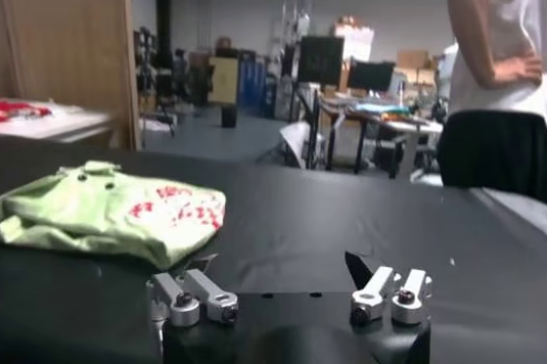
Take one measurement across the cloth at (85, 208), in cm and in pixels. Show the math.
Actual size ≈ 28.3 cm
Edges: (3, 195), (217, 229)
Apparent size = √((217 − 3)² + (229 − 195)²) = 217 px
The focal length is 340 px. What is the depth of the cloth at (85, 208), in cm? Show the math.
Depth = focal length × actual size ÷ apparent size = 340 × 28.3 ÷ 217 = 44.3 cm
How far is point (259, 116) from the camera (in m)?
6.935
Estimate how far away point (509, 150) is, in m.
0.860
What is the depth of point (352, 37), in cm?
644.5
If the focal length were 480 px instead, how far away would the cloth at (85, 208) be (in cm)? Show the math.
Depth = focal length × actual size ÷ apparent size = 480 × 28.3 ÷ 217 = 62.6 cm
